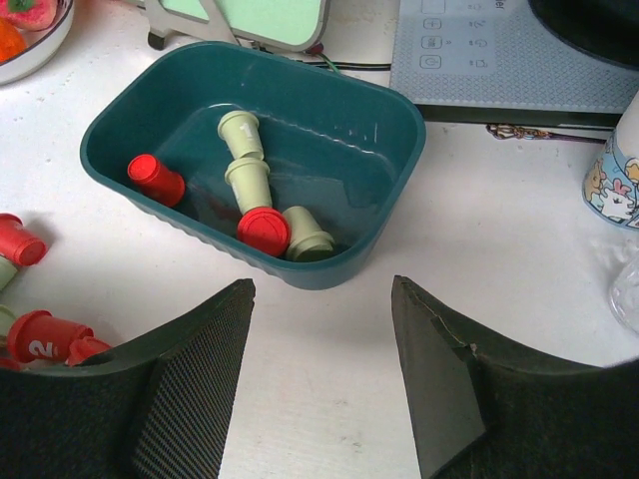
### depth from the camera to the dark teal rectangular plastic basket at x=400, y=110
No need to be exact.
~0.29 m

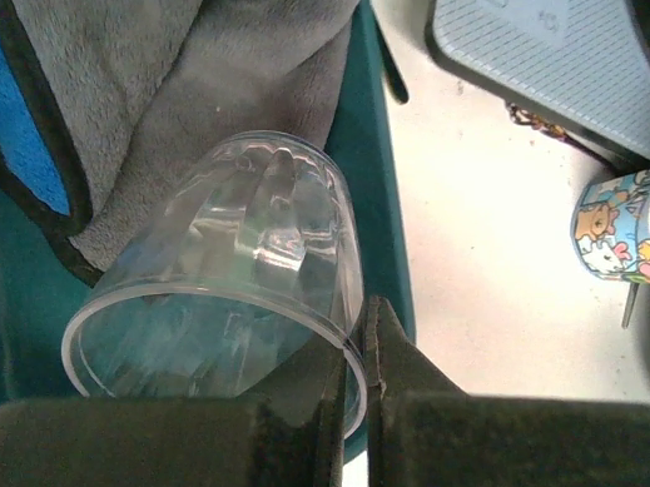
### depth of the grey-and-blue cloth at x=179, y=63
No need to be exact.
~0.20 m

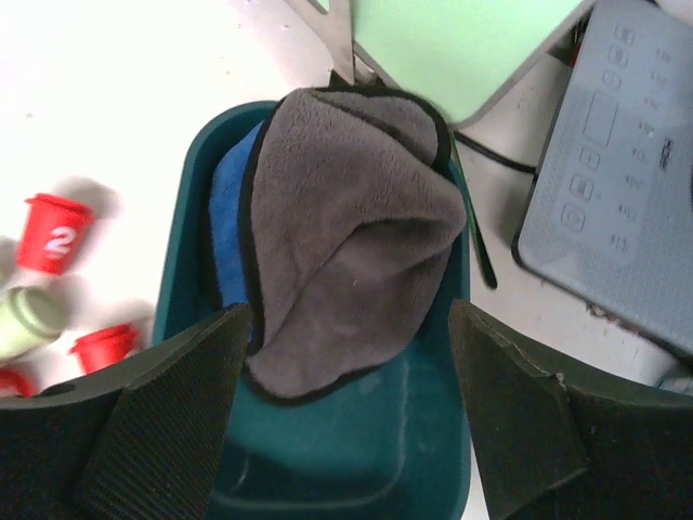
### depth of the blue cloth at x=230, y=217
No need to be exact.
~0.24 m

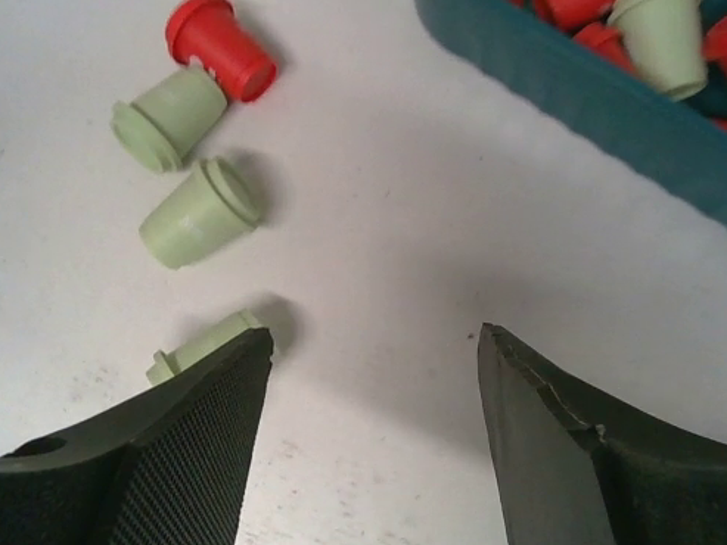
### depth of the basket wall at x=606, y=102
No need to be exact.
~0.20 m

